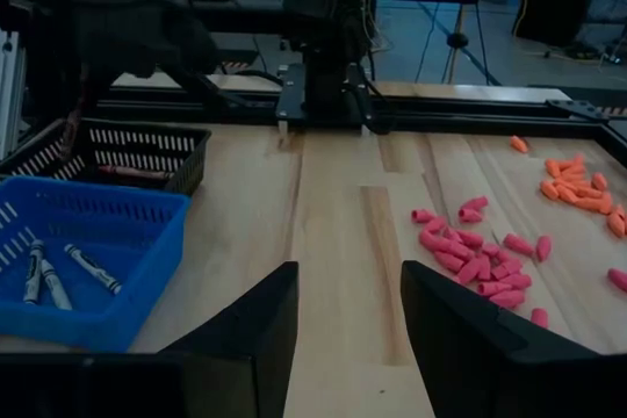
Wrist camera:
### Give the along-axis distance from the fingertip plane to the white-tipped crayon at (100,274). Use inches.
5.9 in

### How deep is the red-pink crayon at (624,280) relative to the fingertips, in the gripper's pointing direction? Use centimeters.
16.4 cm

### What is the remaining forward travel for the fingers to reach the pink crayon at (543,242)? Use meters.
0.204 m

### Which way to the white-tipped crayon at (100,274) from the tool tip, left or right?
left

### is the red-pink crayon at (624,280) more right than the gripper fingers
yes

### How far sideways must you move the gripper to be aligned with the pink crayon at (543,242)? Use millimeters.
right 188 mm

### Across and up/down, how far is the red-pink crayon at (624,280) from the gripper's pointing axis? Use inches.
right 9.2 in and down 4.0 in

